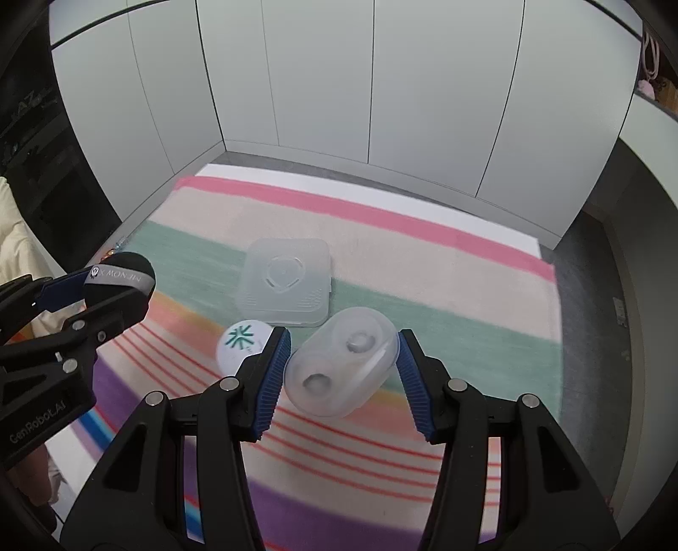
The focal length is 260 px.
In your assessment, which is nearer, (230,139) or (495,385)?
(495,385)

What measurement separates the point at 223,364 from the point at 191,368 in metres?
0.04

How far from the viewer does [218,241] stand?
28.2 centimetres

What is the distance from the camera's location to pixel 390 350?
0.11 m

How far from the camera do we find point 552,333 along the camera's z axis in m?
0.20

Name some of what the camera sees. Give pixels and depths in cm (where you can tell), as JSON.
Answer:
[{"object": "white round compact", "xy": [242, 344], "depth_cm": 19.3}, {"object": "clear square box", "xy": [288, 283]}, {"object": "clear oval case", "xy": [344, 359]}, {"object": "cloth", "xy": [424, 255], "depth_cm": 26.6}]

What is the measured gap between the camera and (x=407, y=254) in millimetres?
267

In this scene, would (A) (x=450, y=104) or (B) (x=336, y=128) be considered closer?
(A) (x=450, y=104)

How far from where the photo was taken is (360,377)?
0.336ft

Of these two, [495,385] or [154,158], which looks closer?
[495,385]

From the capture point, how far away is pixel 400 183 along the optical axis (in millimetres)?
1053

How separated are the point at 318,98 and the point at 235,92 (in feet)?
1.59

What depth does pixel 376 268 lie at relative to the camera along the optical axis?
257mm

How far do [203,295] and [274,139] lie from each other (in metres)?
1.15

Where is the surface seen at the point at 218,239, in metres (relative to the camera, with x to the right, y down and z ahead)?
(-0.143, -0.034, 0.284)

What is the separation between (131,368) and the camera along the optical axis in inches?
7.28

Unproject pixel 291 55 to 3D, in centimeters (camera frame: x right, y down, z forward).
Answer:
(-19.0, -84.3, 76.8)

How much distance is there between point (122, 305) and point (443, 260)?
277 millimetres
